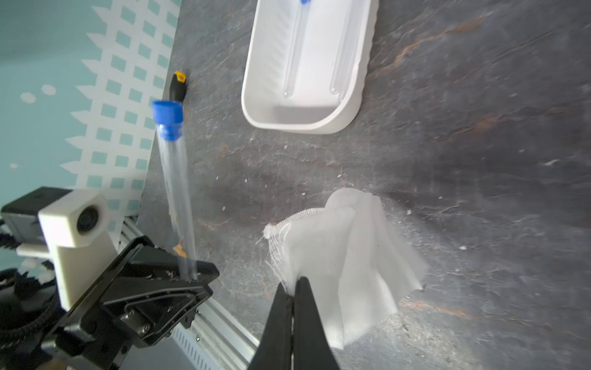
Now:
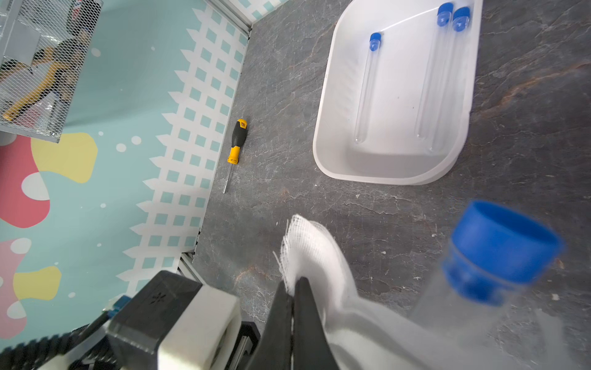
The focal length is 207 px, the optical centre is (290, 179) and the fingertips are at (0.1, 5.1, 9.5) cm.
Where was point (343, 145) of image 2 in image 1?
[272, 98]
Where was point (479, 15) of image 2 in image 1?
out of view
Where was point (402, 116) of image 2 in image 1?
[323, 71]
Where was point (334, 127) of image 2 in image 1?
[262, 80]
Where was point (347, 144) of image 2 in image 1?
[277, 97]
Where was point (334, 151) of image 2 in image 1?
[263, 103]
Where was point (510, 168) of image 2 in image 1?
[394, 117]
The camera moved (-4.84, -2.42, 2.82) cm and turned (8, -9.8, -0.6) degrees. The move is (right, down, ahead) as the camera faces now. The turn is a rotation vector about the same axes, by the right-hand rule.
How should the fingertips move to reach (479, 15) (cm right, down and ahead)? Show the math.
In image 1: out of view, so can't triangulate
Depth ~ 18.5 cm
Right of the camera ~ 17.0 cm
Down from the camera ~ -13.7 cm
From the fingertips = (right, down, depth) - fingertips = (17.0, -13.7, 18.5) - (0.1, 5.1, 9.5) = (16.9, -18.8, 9.0) cm
If I closed now, would that point be between the fingertips? no
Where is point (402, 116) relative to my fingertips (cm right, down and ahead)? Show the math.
In image 1: (323, 71)
Lens distortion: small
With the camera's turn undone = (323, 71) rotated by (-8, 9.8, 0.6) degrees = (358, 102)
Disparity in x = 358 - 402 = -44 px
Pixels from centre = 358 - 290 = 68 px
Depth = (focal length * move right - pixels from centre * move ahead) / disparity = (207 * (-4.84) - 68 * 2.82) / (-44) = (-1001.88 - 191.76) / (-44) = -1193.64 / (-44) = 27.1 cm
Right of the camera ~ 14.7 cm
Down from the camera ~ -7.7 cm
From the fingertips = (right, down, depth) - fingertips = (14.7, -7.7, 27.1) - (0.1, 5.1, 9.5) = (14.6, -12.8, 17.6) cm
If I closed now, would that point be between the fingertips? no
